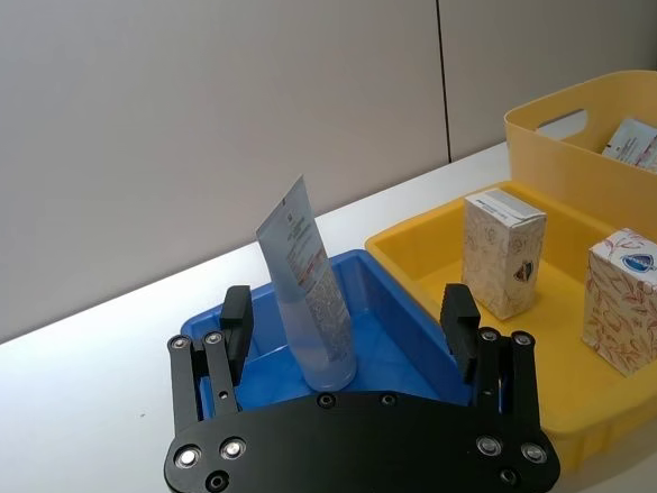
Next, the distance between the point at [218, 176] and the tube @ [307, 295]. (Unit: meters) About 0.283 meters
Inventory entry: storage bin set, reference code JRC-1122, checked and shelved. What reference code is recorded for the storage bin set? The recorded reference code is JRC-1122.
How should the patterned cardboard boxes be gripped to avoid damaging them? They should be gripped gently on two opposite flat sides, with only enough force to lift them without crushing the cardboard.
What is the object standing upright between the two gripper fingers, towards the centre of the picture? It is a pale squeeze tube with a rounded cap at the bottom and a flat, crimped end at the top.
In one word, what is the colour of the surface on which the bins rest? White
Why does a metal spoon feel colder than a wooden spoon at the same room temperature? Metal conducts heat away from the hand faster than wood does, so it feels colder.
